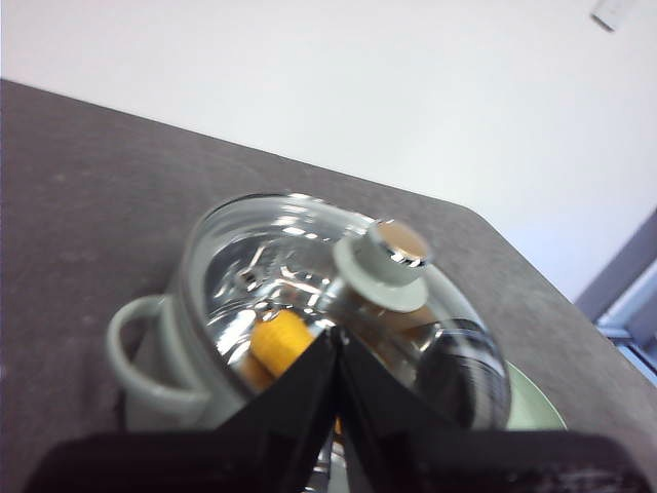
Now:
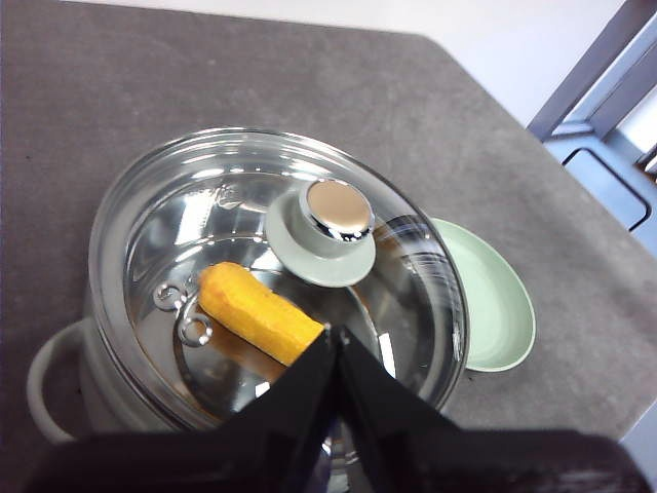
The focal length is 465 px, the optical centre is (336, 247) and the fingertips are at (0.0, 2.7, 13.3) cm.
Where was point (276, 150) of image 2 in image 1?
[341, 227]
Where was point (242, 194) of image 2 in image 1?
[307, 257]
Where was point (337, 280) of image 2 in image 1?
[390, 304]
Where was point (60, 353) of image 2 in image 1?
[139, 316]
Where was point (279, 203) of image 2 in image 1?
[348, 241]
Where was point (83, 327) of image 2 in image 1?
[165, 302]
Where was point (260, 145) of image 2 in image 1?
[330, 220]
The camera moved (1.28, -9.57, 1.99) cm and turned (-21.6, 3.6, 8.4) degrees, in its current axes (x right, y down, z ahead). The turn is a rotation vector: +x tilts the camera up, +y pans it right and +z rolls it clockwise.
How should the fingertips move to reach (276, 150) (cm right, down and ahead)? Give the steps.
In image 1: (341, 227)
Lens distortion: small
Corrected for the turn = (341, 227) rotated by (21.6, -3.6, -8.4) degrees = (294, 42)
Disparity in y = 42 - 150 = -108 px
Pixels from centre = 42 - 247 = -205 px
Depth = (focal length * move down - pixels from centre * move ahead) / disparity = (465 * (-9.57) - (-205) * 1.99) / (-108) = (-4450.05 - (-407.95)) / (-108) = -4042.1 / (-108) = 37.4 cm
Right of the camera = (x - centre x) * depth / focal length = (276 - 336) * 37.4 / 465 = -4.8 cm
Down from the camera = (y - centre y) * depth / focal length = (150 - 247) * 37.4 / 465 = -7.8 cm
Offset = (right, down, depth) - fingertips = (-4.8, -7.8, 37.4) - (0.0, 2.7, 13.3) = (-4.8, -10.5, 24.1) cm
Is that point where the fingertips would close? no
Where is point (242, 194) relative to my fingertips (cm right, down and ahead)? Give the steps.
In image 1: (307, 257)
Lens distortion: small
Corrected for the turn = (307, 257) rotated by (21.6, -3.6, -8.4) degrees = (263, 81)
Disparity in y = 81 - 194 = -113 px
Pixels from centre = 81 - 247 = -166 px
Depth = (focal length * move down - pixels from centre * move ahead) / disparity = (465 * (-9.57) - (-166) * 1.99) / (-113) = (-4450.05 - (-330.34)) / (-113) = -4119.71 / (-113) = 36.5 cm
Right of the camera = (x - centre x) * depth / focal length = (242 - 336) * 36.5 / 465 = -7.4 cm
Down from the camera = (y - centre y) * depth / focal length = (194 - 247) * 36.5 / 465 = -4.2 cm
Offset = (right, down, depth) - fingertips = (-7.4, -4.2, 36.5) - (0.0, 2.7, 13.3) = (-7.4, -6.9, 23.2) cm
Is that point where the fingertips would close? no
